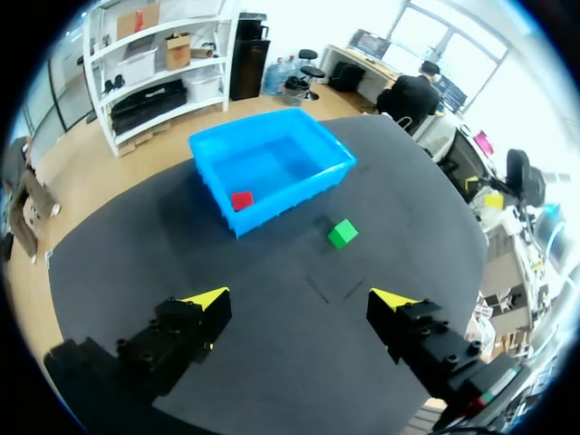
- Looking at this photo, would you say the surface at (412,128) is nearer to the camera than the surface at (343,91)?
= yes
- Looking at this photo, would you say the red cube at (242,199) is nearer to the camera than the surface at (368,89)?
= yes
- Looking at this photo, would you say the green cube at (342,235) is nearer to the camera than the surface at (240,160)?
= yes
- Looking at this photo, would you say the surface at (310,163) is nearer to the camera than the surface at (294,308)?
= no
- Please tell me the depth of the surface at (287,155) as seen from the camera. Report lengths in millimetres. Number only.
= 357
